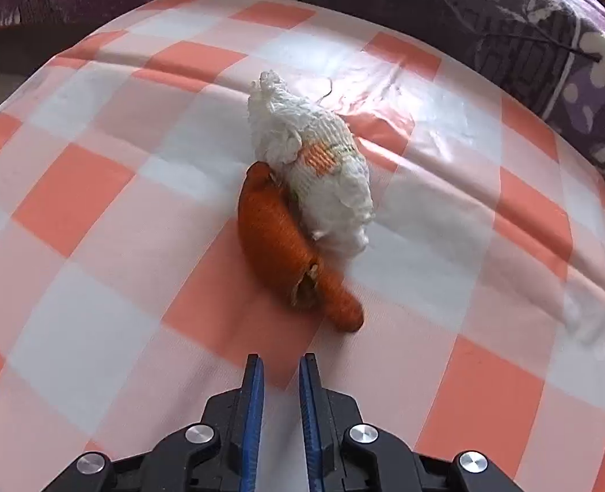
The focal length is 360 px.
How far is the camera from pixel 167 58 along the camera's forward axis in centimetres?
19.8

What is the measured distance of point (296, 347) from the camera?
130 millimetres

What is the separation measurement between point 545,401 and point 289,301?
0.130 m

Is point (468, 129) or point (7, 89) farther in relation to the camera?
point (7, 89)

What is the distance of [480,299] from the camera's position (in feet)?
0.478

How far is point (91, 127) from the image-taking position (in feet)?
0.561

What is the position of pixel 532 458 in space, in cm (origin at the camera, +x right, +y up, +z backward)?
(10.7, -9.1, -11.3)

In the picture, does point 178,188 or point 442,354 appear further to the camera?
point 178,188

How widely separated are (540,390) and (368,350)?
0.090 metres

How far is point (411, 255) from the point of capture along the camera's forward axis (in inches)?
5.96

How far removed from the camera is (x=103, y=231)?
14.3 centimetres

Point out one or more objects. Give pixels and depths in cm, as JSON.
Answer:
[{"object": "checked tablecloth", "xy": [69, 220], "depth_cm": 14.4}, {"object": "orange peel", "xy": [288, 250], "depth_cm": 12.8}, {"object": "crumpled white tissue", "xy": [316, 163], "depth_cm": 13.1}]

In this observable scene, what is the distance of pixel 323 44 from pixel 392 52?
2.11 inches

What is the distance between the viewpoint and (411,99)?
0.660 feet

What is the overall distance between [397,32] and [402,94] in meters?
0.113

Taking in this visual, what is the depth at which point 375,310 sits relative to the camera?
140 millimetres

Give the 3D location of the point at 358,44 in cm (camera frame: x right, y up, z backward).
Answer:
(4.4, 15.3, -23.5)

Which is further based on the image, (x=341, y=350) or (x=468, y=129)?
(x=468, y=129)
